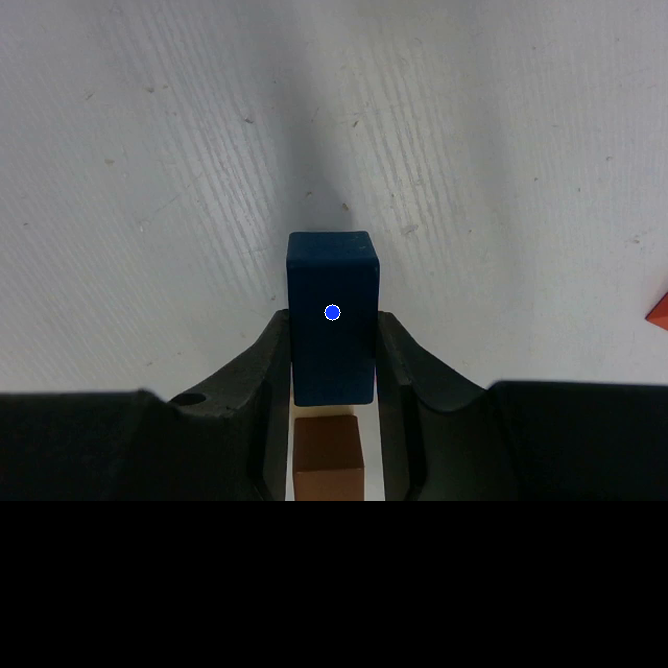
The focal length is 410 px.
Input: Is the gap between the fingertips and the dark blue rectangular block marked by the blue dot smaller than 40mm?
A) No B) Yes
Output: B) Yes
